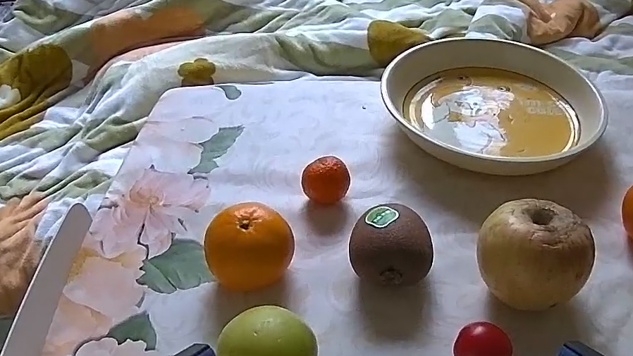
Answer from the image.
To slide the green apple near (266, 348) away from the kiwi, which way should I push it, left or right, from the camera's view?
left
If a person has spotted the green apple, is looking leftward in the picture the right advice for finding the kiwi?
no
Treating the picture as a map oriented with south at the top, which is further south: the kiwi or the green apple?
the kiwi
